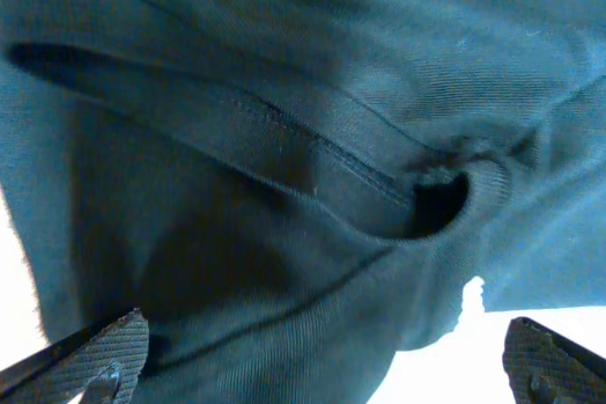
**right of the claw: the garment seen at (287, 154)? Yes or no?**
No

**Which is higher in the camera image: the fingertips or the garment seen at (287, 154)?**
The garment seen at (287, 154)

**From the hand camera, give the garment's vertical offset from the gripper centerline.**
0.024 meters up

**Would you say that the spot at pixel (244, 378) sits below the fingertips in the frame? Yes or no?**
Yes

